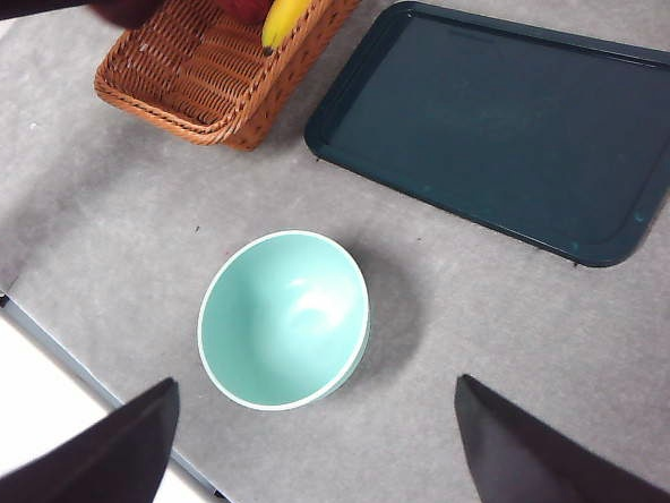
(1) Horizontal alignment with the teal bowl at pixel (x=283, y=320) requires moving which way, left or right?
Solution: left
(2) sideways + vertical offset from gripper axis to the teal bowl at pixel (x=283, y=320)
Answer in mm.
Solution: left by 26 and down by 102
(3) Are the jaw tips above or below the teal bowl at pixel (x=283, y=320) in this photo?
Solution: below
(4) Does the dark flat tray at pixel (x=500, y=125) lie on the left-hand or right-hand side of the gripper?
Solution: right
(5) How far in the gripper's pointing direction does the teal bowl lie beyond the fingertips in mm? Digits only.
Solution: 241
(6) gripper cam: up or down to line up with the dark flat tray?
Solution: up
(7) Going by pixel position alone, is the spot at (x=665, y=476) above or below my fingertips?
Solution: below
